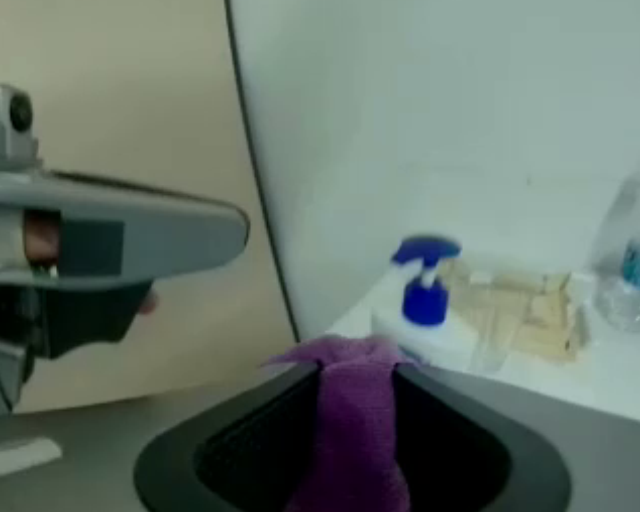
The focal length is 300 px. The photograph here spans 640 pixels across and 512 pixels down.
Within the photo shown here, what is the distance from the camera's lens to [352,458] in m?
0.101

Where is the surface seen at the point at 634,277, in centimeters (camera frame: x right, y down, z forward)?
(35.3, 3.5, 24.1)

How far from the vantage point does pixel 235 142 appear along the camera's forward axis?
606 millimetres

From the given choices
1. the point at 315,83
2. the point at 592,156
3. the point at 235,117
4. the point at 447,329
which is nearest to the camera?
the point at 447,329

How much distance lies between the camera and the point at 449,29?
33.4cm

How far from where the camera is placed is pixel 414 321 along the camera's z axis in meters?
0.195

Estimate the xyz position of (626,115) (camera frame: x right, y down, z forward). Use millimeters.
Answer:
(375, -167, 238)

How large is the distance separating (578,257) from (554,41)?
0.983 feet

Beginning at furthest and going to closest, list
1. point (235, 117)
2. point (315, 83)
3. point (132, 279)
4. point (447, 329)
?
point (235, 117) > point (315, 83) > point (447, 329) > point (132, 279)

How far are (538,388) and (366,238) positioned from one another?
0.366 meters

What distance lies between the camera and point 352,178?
52.4 centimetres

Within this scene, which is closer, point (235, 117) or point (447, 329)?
point (447, 329)

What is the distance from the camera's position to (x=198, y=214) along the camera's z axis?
0.397ft

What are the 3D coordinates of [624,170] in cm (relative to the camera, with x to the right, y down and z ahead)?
(38.4, -10.1, 26.3)

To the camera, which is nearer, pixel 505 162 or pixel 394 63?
pixel 505 162

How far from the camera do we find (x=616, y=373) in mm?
240

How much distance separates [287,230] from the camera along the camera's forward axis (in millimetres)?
664

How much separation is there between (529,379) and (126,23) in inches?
32.24

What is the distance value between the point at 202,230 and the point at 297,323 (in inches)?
25.91

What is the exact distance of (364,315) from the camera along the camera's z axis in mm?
363

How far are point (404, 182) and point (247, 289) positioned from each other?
0.391 metres

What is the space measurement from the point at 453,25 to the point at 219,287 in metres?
0.612

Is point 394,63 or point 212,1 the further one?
point 212,1
